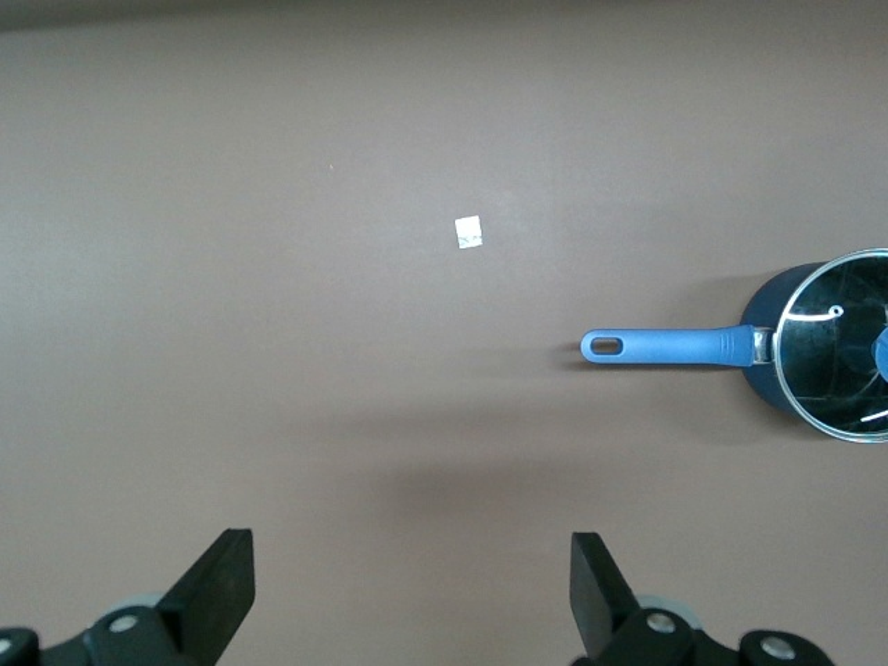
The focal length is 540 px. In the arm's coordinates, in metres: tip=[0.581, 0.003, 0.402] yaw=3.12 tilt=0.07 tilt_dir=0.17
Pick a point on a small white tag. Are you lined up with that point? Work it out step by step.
Small white tag: pixel (466, 225)
Going straight down, the gripper lands at: (465, 358)
Error right in the picture ≈ 0.003 m
Error up in the picture ≈ 0.139 m
Picture right, in the arm's axes = (cos(yaw), sin(yaw)) = (cos(3.12), sin(3.12)) = (-1.000, 0.022)
Picture up, in the arm's axes = (-sin(yaw), cos(yaw)) = (-0.022, -1.000)
Move = error right · picture right + error up · picture up = 0.003 · (-1.000, 0.022) + 0.139 · (-0.022, -1.000) = (-0.006, -0.139) m
Goal = tip + move = (0.581, 0.003) + (-0.006, -0.139) = (0.575, -0.136) m
Length of the move = √((-0.006)² + (-0.139)²) = 0.139 m
Lined up (within 0.02 m)? 0.139 ≥ 0.02, so no
